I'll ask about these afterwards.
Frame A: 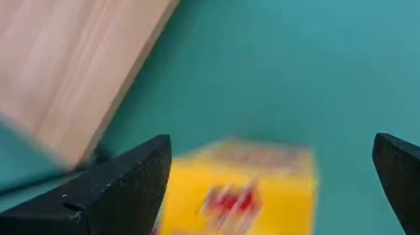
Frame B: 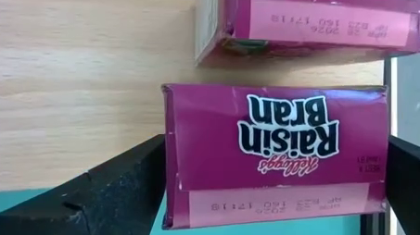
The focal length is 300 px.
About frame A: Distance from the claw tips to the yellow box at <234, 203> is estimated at 1.4 inches.
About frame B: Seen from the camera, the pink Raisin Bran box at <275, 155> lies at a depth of 3.5 inches.
